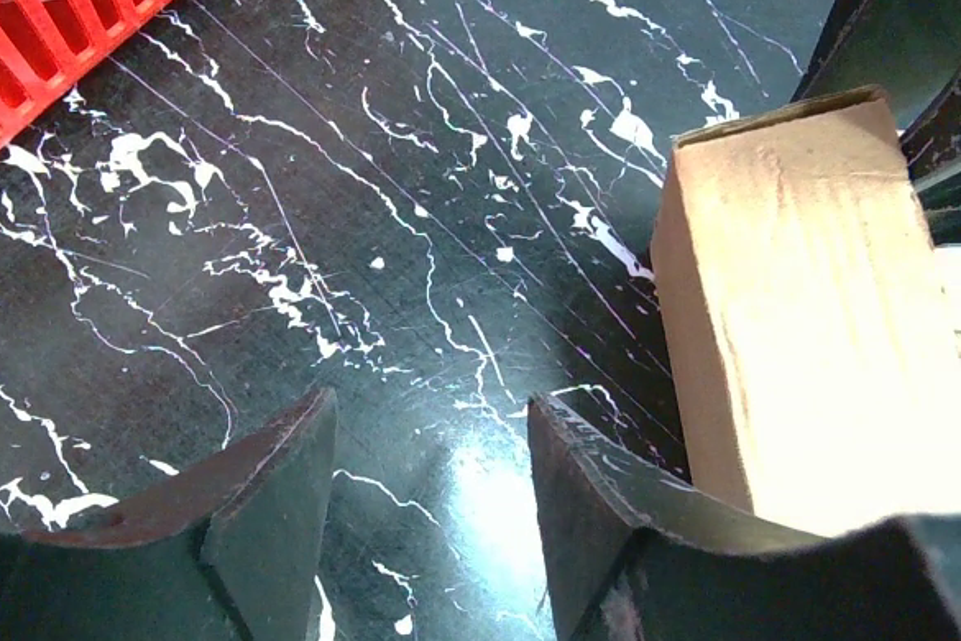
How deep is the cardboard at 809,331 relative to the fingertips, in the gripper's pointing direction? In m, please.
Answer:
0.015 meters
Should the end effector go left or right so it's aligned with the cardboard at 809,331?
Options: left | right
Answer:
right
